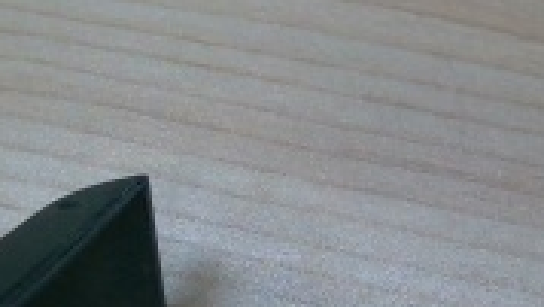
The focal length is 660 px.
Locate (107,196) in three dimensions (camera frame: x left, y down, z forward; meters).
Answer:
(0.018, 0.005, 0.082)

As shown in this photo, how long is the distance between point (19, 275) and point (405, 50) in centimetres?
7.3

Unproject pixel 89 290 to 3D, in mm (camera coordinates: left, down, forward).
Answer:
(18, 14, 74)

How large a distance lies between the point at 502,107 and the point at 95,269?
67 mm

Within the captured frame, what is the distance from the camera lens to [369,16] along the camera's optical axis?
0.393ft

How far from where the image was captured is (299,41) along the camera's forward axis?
0.12 metres

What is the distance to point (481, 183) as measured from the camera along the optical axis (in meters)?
0.10

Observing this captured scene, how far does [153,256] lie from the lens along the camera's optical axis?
0.282 ft

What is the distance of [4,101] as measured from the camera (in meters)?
0.13

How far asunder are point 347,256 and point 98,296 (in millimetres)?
38

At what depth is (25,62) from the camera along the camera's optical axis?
129 millimetres

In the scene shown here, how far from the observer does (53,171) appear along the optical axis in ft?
0.38

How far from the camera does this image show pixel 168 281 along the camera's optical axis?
0.10 meters

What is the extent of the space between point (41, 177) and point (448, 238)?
6.6cm

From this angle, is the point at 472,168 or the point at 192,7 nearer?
the point at 472,168

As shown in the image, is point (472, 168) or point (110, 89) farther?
point (110, 89)

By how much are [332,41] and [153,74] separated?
0.03m

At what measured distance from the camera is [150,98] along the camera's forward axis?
0.12 metres

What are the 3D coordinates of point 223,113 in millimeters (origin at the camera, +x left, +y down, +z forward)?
(7, -7, 116)
